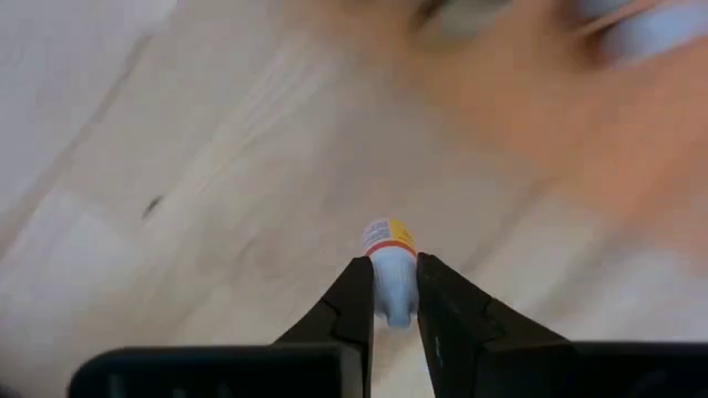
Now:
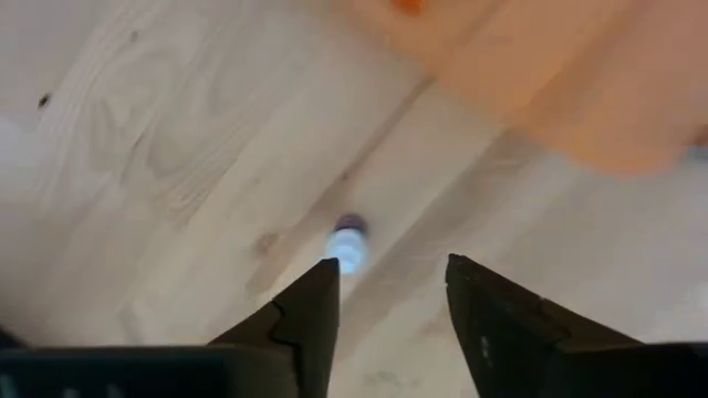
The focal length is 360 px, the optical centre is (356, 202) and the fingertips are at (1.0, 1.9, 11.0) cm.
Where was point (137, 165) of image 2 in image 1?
[247, 264]
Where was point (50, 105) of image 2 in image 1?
[160, 207]
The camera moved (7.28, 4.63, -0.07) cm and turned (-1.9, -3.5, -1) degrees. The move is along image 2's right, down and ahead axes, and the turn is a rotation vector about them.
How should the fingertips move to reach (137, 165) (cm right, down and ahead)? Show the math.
Same point in image 1: (247, 264)
Lens distortion: small
With the camera's turn undone = (247, 264) rotated by (1.9, 3.5, 1) degrees = (270, 249)
Parallax in x = 270 − 137 = 133 px
Pixels from centre = 270 − 356 = -86 px
Depth = (focal length × move right − pixels from centre × move ahead) ÷ parallax = (360 × 7.28 − (-86) × (-0.07)) ÷ 133 = (2620.8 − 6.02) ÷ 133 = 2614.78 ÷ 133 = 19.7 cm
Right of the camera ≈ -12.2 cm
Down from the camera ≈ -2.1 cm
From the fingertips = (right, down, depth) − fingertips = (-12.2, -2.1, 19.7) − (1.0, 1.9, 11.0) = (-13.2, -4.0, 8.7) cm
Between the fingers? no
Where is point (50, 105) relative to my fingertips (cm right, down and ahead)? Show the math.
Same point in image 1: (160, 207)
Lens distortion: small
With the camera's turn undone = (160, 207) rotated by (1.9, 3.5, 1) degrees = (188, 192)
Parallax in x = 188 − 50 = 138 px
Pixels from centre = 188 − 356 = -168 px
Depth = (focal length × move right − pixels from centre × move ahead) ÷ parallax = (360 × 7.28 − (-168) × (-0.07)) ÷ 138 = (2620.8 − 11.76) ÷ 138 = 2609.04 ÷ 138 = 18.9 cm
Right of the camera ≈ -16.3 cm
Down from the camera ≈ -5.2 cm
From the fingertips = (right, down, depth) − fingertips = (-16.3, -5.2, 18.9) − (1.0, 1.9, 11.0) = (-17.3, -7.1, 7.9) cm
Between the fingers? no
